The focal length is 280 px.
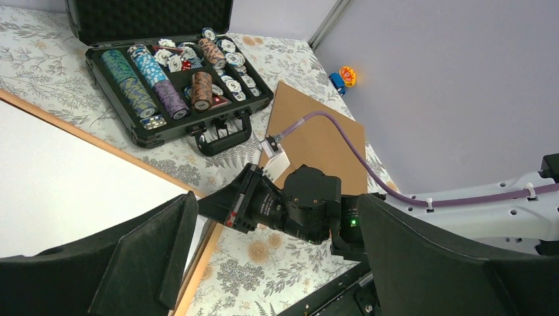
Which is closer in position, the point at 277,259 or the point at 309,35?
the point at 277,259

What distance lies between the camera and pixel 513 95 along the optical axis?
63.7cm

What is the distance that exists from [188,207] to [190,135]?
430 mm

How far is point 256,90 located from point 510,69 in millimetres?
579

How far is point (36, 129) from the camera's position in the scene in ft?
1.44

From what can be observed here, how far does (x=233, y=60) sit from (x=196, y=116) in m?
0.21

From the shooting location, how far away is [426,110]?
0.79 m

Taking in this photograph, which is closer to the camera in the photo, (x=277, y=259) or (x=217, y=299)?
(x=217, y=299)

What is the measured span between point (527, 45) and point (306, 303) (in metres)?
0.71

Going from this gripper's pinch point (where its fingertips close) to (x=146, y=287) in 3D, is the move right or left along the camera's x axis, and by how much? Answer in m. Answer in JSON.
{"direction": "left", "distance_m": 0.042}

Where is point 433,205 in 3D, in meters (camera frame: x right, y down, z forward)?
(0.182, 0.053, 0.337)

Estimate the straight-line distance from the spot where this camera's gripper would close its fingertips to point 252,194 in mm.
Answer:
254

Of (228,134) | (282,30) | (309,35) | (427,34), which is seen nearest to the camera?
(228,134)

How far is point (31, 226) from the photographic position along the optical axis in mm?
384

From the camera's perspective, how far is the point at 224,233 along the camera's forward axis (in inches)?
20.06

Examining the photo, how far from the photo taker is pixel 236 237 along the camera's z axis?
51.6 cm

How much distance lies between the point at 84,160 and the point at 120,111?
0.10 metres

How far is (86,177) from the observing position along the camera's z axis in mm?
445

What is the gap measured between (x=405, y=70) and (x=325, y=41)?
32.2 cm

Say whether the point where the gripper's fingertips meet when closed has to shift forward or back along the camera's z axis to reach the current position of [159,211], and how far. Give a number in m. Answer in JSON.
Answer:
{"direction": "back", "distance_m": 0.039}

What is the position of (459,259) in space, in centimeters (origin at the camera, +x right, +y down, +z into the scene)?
(4.1, 2.3, 6.5)

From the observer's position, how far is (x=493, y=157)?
0.69 m

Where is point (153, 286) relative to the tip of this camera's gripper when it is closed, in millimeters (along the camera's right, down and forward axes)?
(-42, 25, -50)

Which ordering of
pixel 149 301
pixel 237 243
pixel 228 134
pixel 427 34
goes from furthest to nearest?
pixel 427 34 → pixel 228 134 → pixel 237 243 → pixel 149 301

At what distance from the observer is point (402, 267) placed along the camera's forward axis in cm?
9.5

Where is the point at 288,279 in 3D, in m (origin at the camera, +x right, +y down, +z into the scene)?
(0.014, 0.219, 0.522)

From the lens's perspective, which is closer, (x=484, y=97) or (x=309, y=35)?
(x=484, y=97)
